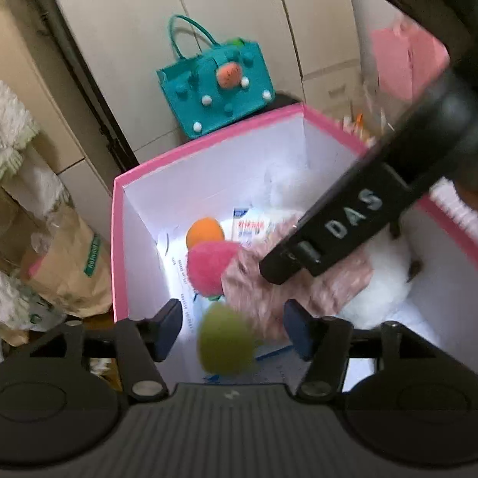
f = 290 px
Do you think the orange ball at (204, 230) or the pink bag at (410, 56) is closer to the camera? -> orange ball
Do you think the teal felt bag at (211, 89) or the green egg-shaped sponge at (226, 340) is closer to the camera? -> green egg-shaped sponge
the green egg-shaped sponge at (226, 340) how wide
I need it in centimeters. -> 4.0
